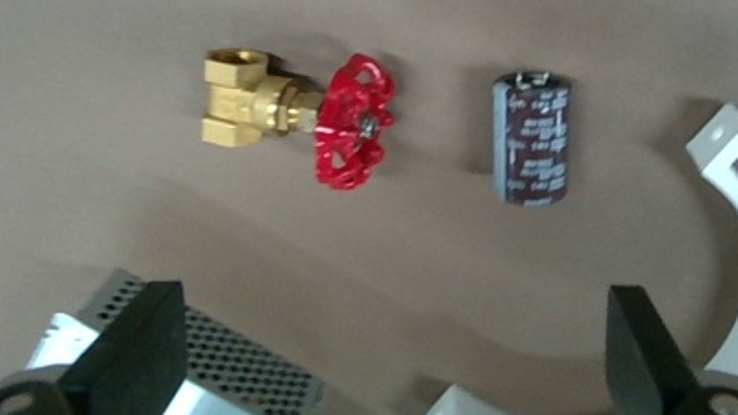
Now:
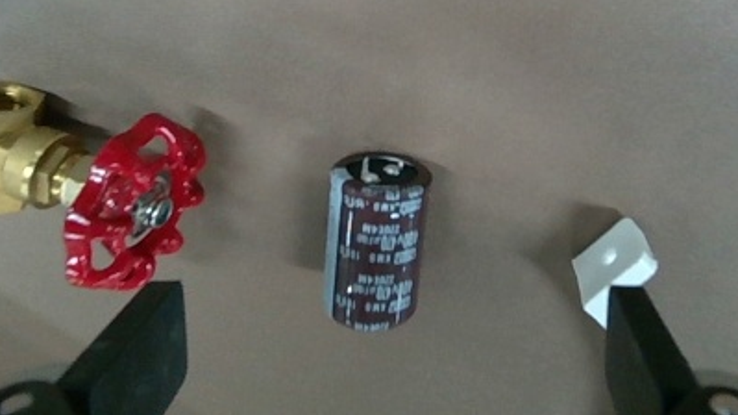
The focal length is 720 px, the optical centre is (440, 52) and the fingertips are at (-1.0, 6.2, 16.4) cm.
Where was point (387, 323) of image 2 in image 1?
[550, 198]
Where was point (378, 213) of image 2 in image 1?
[535, 110]
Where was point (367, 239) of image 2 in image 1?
[529, 132]
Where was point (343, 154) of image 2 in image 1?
[498, 75]
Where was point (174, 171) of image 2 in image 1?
[378, 95]
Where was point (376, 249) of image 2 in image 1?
[536, 138]
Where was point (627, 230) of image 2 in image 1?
[730, 112]
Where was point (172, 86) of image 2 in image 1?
[361, 37]
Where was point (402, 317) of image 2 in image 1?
[560, 194]
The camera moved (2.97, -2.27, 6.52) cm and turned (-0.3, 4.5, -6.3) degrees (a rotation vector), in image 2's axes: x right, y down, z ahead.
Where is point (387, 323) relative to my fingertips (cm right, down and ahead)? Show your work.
Same point in image 1: (550, 198)
Lens distortion: small
With the camera's turn undone = (550, 198) rotated by (0.3, -4.5, 6.3) degrees = (476, 201)
Shift in y = 201 - 323 = -122 px
Pixels from centre = 201 - 52 = 149 px
Depth = (focal length × move down - pixels from centre × move ahead) / shift = (720 × (-2.27) - 149 × 6.52) / (-122) = (-1634.4 - 971.48) / (-122) = -2605.88 / (-122) = 21.4 cm
Right of the camera = (x - centre x) × depth / focal length = (387 - 440) × 21.4 / 720 = -1.6 cm
Down from the camera = (y - centre y) × depth / focal length = (323 - 52) × 21.4 / 720 = 8.1 cm
Offset = (right, down, depth) - fingertips = (-1.6, 8.1, 21.4) - (-1.0, 6.2, 16.4) = (-0.6, 1.9, 5.0) cm
Between the fingers? no
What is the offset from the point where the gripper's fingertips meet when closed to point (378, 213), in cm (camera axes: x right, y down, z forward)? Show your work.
Same point in image 1: (535, 110)
Lens distortion: small
With the camera's turn undone = (535, 110) rotated by (0.3, -4.5, 6.3) degrees = (471, 113)
Shift in y = 113 - 213 = -100 px
Pixels from centre = 113 - 52 = 61 px
Depth = (focal length × move down - pixels from centre × move ahead) / shift = (720 × (-2.27) - 61 × 6.52) / (-100) = (-1634.4 - 397.72) / (-100) = -2032.12 / (-100) = 20.3 cm
Right of the camera = (x - centre x) × depth / focal length = (378 - 440) × 20.3 / 720 = -1.7 cm
Down from the camera = (y - centre y) × depth / focal length = (213 - 52) × 20.3 / 720 = 4.5 cm
Offset = (right, down, depth) - fingertips = (-1.7, 4.5, 20.3) - (-1.0, 6.2, 16.4) = (-0.7, -1.7, 3.9) cm
Between the fingers? no
